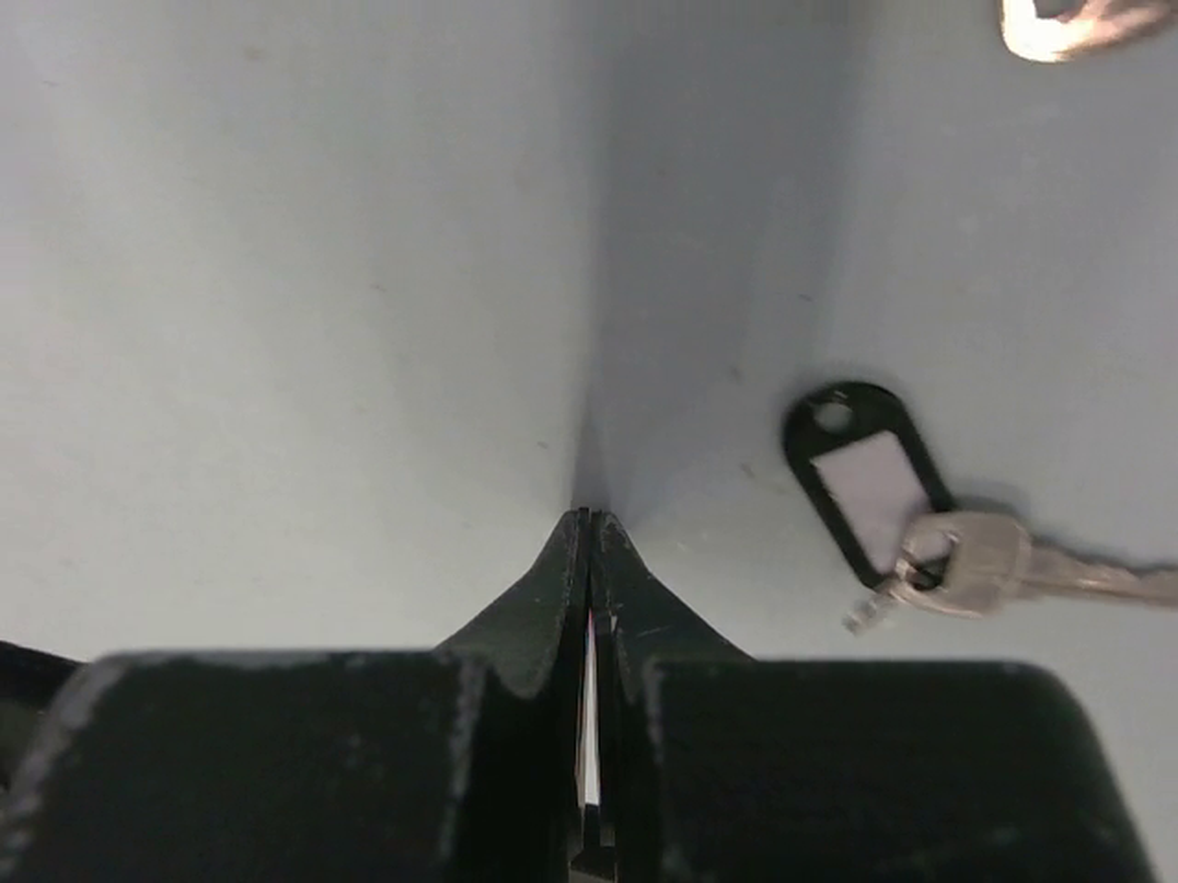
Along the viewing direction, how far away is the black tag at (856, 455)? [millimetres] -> 123mm.
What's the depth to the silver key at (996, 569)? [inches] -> 5.1in.
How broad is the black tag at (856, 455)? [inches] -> 0.8in.
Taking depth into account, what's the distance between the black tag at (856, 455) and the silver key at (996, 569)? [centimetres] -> 3.5cm.
